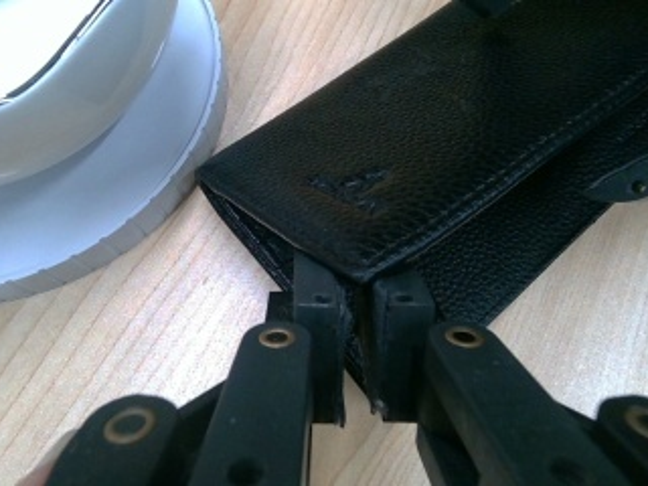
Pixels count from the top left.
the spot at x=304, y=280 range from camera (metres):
0.09
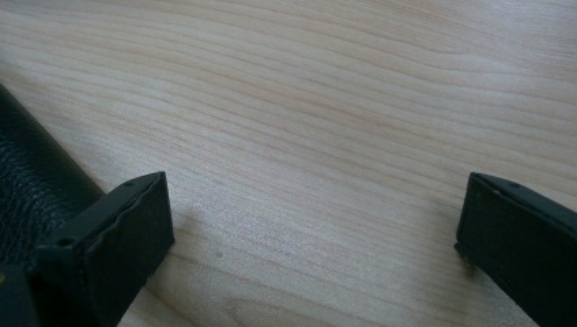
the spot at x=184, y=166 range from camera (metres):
0.11
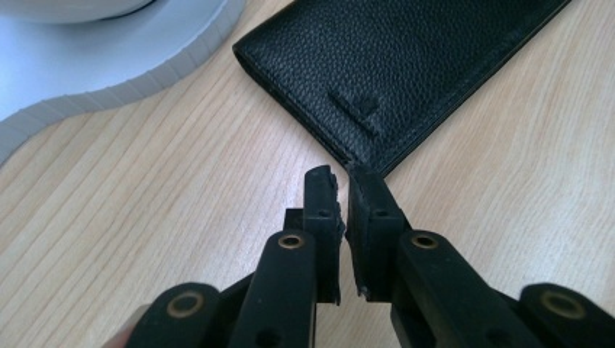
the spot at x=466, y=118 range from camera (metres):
0.15
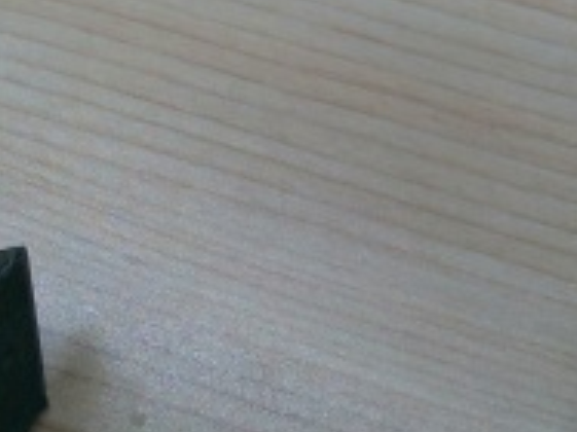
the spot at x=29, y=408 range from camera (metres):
0.09
